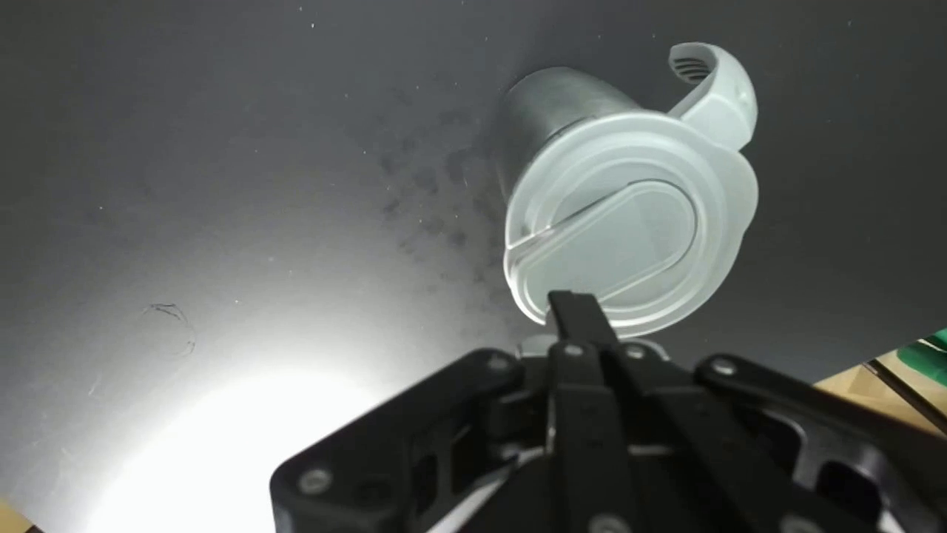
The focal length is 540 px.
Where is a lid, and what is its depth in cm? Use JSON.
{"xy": [632, 198], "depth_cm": 19.0}
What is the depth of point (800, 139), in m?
0.420
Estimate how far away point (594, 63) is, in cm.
40.0
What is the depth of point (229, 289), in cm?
47.9
